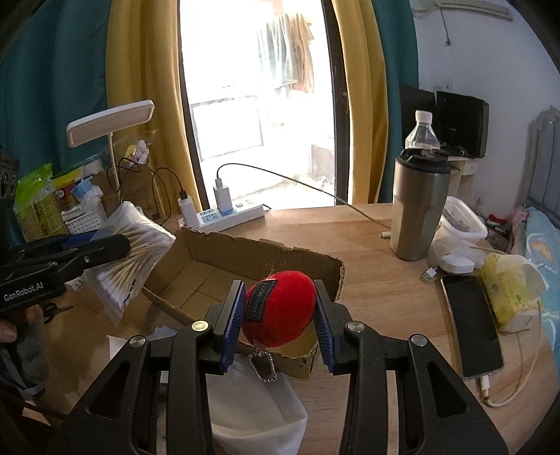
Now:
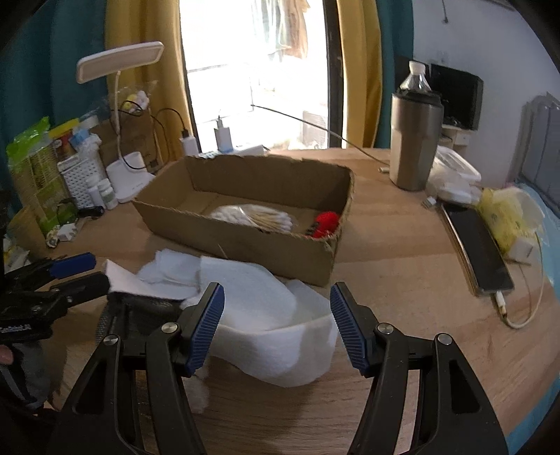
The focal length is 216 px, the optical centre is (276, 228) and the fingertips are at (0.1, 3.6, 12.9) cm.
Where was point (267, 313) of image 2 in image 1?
[249, 416]
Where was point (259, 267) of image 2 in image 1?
[245, 363]
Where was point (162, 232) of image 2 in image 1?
[162, 306]
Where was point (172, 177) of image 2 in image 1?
[169, 249]
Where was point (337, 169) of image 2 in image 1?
[328, 260]
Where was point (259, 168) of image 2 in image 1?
[252, 250]
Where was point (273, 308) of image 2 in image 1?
[254, 413]
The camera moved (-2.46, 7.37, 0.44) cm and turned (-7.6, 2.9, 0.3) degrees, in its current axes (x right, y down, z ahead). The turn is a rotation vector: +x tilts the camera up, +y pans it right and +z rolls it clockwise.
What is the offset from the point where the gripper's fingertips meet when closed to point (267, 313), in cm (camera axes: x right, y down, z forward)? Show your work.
In image 1: (249, 416)
Lens distortion: too large to triangulate
Depth by eye ≈ 14.3 cm
Right of the camera ≈ -0.6 cm
Down from the camera ≈ 5.9 cm
Offset = (right, down, depth) - fingertips = (-0.6, 5.9, 14.3) - (0.1, 3.6, 12.9) = (-0.7, 2.3, 1.4) cm
Between the fingers? no
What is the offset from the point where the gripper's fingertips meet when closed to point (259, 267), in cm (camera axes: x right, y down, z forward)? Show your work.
In image 1: (245, 363)
Lens distortion: too large to triangulate
Depth by eye ≈ 16.8 cm
Right of the camera = (x - centre x) × depth / focal length = (259 - 276) × 16.8 / 216 = -1.3 cm
Down from the camera = (y - centre y) × depth / focal length = (267 - 228) × 16.8 / 216 = 3.0 cm
Offset = (right, down, depth) - fingertips = (-1.3, 3.0, 16.8) - (0.1, 3.6, 12.9) = (-1.4, -0.6, 3.9) cm
Between the fingers? no
